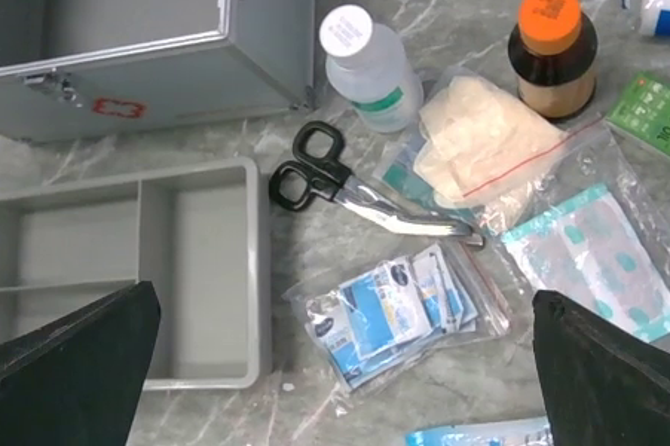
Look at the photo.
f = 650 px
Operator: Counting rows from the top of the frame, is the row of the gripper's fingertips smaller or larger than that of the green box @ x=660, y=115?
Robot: larger
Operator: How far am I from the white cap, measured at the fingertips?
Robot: 21.3 centimetres
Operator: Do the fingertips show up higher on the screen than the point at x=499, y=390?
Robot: yes
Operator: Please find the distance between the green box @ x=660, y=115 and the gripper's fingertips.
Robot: 27.3 centimetres
